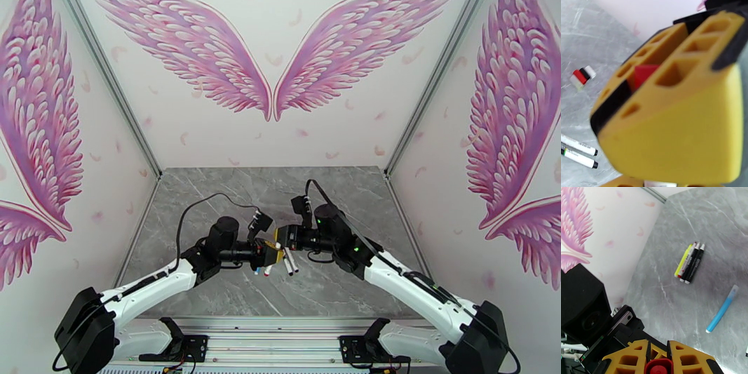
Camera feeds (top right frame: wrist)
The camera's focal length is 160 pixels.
farther from lens, point [687, 8] or the red cap at [643, 75] ... point [687, 8]
depth gap point [641, 5] vs point [579, 5] (centimeters) ... 9.7
point [714, 53] depth from viewpoint (centimeters) ... 3.0
Euclidean the red cap at [643, 75]–point [743, 180] (centimeters) ... 68.3
point [743, 180] depth (from camera) (centimeters) ... 48.3
